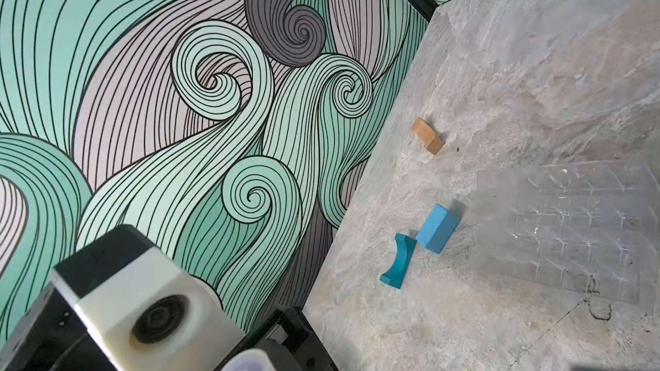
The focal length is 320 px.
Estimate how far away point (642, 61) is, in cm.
30.4
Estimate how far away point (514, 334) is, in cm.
32.4
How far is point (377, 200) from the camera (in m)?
0.58
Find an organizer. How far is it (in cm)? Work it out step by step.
Location: (571, 229)
Endpoints: (550, 286), (570, 163)
Size in pixels = sqrt((570 - 550)**2 + (286 - 163)**2) = 125 px
Actual size ~ 11.8 cm
Depth = focal length * actual size / size in pixels = 320 * 11.8 / 125 = 30.2 cm
